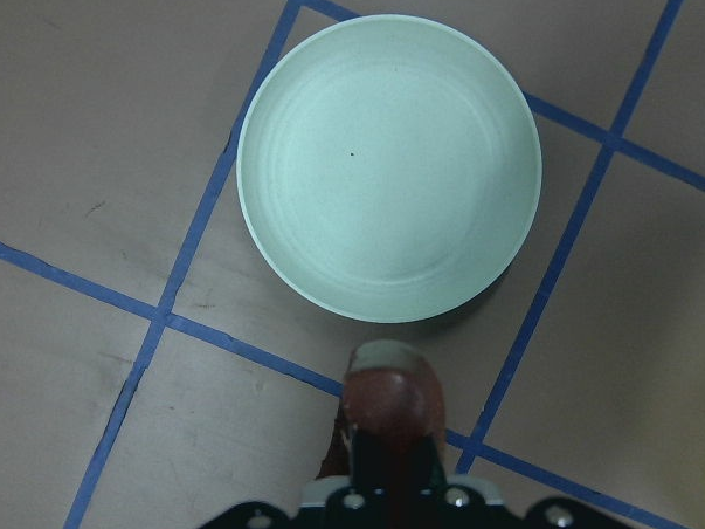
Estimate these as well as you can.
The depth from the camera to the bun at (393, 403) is 144 millimetres.
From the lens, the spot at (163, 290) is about 374 millimetres away.
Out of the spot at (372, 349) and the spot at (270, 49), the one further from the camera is the spot at (270, 49).
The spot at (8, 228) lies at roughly 367 millimetres from the camera.
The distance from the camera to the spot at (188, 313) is 376 millimetres.
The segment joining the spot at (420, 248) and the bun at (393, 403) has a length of 240 millimetres.
